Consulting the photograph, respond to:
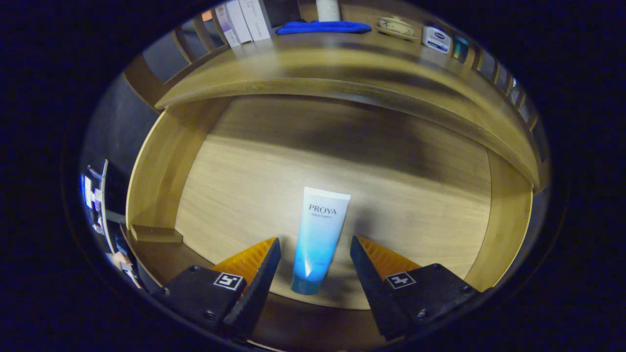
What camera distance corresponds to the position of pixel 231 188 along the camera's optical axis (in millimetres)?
177

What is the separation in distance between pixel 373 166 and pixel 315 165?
0.218 feet

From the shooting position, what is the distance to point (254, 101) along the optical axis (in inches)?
9.15

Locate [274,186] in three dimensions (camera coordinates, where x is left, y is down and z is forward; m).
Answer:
(0.049, 0.010, 0.174)

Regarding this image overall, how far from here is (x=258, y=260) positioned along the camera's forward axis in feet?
0.319

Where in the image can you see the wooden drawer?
[156, 171]

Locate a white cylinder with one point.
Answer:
[327,9]

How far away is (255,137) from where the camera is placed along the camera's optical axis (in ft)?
0.666

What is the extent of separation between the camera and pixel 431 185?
155mm

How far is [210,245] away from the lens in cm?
15.1

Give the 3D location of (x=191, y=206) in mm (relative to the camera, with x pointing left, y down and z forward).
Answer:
(186, 48, 173)

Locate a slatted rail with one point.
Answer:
(513, 88)

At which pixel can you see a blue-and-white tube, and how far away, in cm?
(317, 239), 13.6 cm

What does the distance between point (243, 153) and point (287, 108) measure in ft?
0.334

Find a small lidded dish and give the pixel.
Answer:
(396, 27)

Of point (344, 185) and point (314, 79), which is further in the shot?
point (344, 185)

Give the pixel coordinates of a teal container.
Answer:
(459,48)

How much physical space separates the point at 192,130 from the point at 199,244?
19.8 cm

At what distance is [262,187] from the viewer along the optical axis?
175mm

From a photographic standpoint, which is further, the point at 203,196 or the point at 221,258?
the point at 203,196

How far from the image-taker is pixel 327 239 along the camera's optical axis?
0.137 metres

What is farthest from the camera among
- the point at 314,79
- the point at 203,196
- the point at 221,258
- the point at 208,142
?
the point at 208,142

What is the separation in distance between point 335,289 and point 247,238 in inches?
4.72
